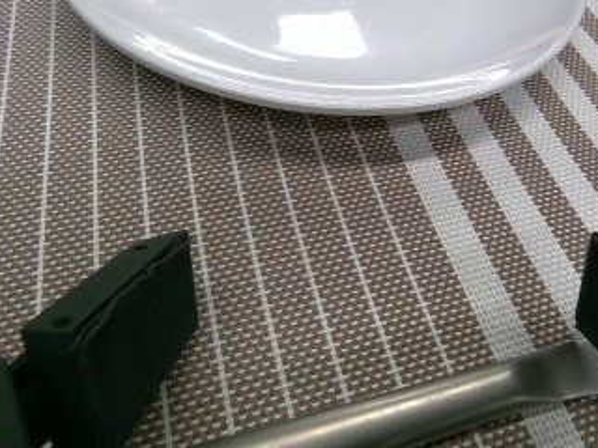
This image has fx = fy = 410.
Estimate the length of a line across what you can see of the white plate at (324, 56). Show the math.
Actual span ≈ 12.8 cm
Opposite edges: (131, 56), (552, 56)
Span in the image = 552 - 131 = 421 px
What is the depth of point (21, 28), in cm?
14.0
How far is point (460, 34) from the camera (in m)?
0.157
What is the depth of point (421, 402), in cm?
8.8
